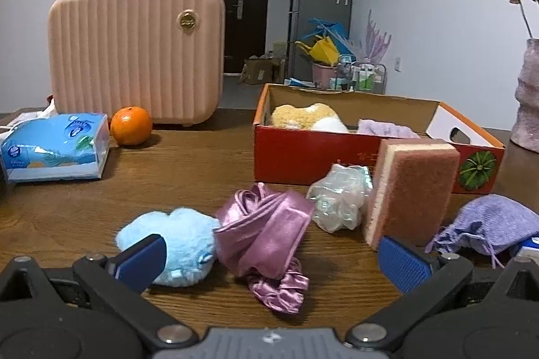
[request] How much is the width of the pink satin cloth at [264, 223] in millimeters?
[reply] 55 millimetres.
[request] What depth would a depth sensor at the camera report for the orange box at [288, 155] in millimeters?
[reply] 375 millimetres.
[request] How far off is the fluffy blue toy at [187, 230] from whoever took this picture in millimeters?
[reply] 241 millimetres.
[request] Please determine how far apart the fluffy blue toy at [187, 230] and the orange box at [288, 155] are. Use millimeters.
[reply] 166 millimetres.
